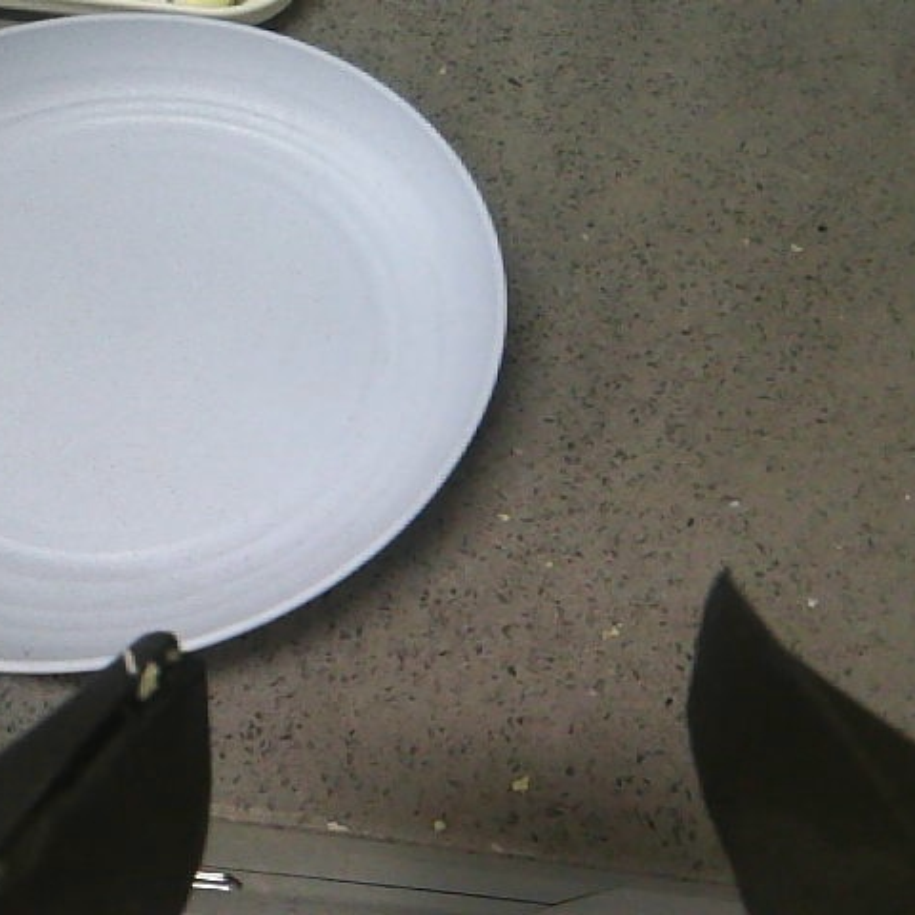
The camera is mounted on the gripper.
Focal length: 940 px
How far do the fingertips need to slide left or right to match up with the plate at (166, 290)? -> 8.7 centimetres to the left.
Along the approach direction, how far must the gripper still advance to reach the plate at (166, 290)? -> 20.0 centimetres.
